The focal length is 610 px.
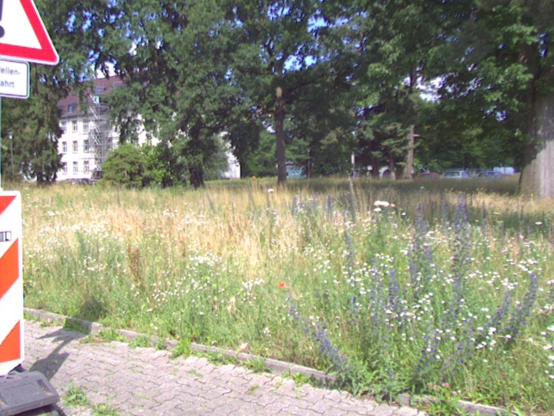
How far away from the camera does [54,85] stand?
51.1m

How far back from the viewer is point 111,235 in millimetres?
6460

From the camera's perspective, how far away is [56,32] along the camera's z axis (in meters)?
3.81

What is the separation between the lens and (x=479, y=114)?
2575 cm

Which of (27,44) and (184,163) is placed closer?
(27,44)

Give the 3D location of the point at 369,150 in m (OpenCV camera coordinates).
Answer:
(9.81, -6.10, 68.97)

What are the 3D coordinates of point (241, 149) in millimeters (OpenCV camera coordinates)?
(-3083, -4679, 50348)

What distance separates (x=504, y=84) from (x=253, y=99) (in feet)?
53.6

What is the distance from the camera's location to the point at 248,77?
4195cm

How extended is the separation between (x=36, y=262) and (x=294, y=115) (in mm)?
34761

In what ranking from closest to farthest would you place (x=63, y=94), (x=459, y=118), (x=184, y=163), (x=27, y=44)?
(x=27, y=44)
(x=459, y=118)
(x=184, y=163)
(x=63, y=94)

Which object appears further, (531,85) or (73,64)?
(73,64)

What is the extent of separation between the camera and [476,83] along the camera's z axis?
27149 mm

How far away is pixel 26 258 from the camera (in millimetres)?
6374

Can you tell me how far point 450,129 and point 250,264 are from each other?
882 inches

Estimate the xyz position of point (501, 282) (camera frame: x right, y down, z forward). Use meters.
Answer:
(2.20, 0.71, 6.56)

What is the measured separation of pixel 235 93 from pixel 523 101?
16126 mm

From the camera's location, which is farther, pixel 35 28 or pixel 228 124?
pixel 228 124

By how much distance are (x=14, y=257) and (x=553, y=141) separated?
21997mm

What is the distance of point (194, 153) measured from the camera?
44616 millimetres

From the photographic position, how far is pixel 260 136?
52.6 m

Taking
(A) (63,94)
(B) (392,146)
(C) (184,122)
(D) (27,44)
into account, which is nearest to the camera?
(D) (27,44)

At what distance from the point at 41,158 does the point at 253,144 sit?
68.5ft
